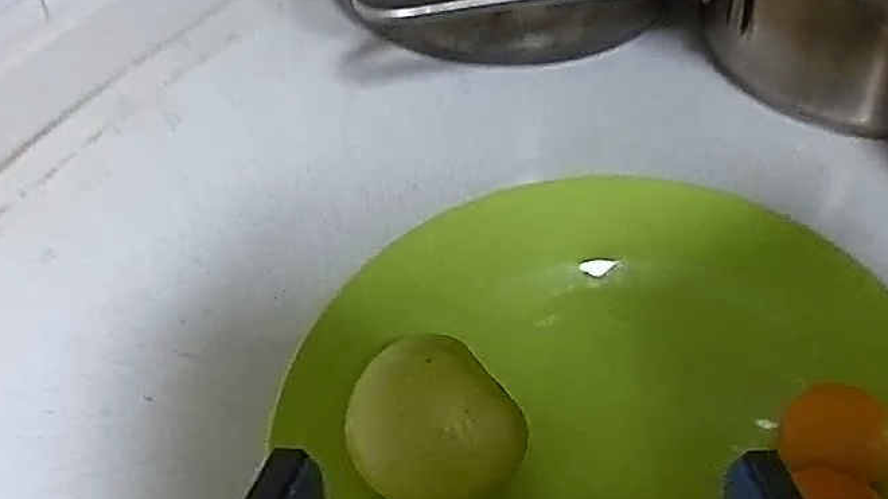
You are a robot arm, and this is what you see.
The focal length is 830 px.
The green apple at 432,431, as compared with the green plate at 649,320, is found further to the left in the image.
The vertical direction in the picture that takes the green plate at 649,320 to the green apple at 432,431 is down.
